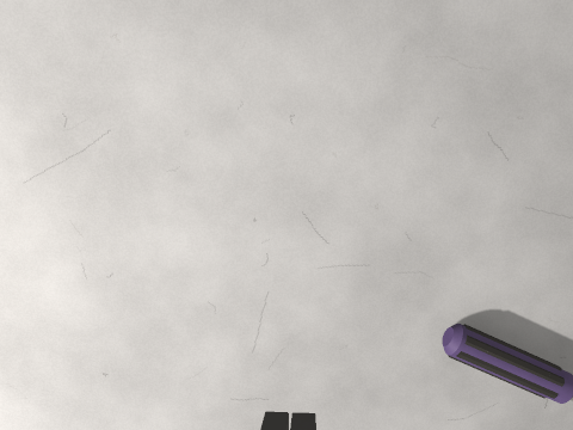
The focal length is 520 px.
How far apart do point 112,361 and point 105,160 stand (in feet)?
0.31

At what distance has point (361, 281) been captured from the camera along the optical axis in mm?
233

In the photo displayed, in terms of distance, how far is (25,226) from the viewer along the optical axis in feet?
0.76

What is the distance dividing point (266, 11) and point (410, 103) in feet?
0.22

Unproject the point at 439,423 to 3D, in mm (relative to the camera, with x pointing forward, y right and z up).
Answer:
(254, 77, -105)

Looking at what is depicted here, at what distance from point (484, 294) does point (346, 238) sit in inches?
2.76

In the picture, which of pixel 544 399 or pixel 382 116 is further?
pixel 544 399

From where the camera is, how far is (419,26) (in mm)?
201

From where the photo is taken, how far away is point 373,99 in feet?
0.69

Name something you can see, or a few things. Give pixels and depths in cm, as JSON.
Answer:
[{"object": "screwdriver", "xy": [535, 374], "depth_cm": 22.7}]

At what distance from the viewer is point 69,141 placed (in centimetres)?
21.9

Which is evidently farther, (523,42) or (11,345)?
(11,345)

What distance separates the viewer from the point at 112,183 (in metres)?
0.22

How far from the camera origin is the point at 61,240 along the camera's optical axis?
23.1 centimetres

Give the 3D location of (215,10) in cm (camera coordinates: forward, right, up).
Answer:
(20.2, -2.7, 7.9)

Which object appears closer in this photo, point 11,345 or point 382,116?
point 382,116

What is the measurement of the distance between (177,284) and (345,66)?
0.395 ft

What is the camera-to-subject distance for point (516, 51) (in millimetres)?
202
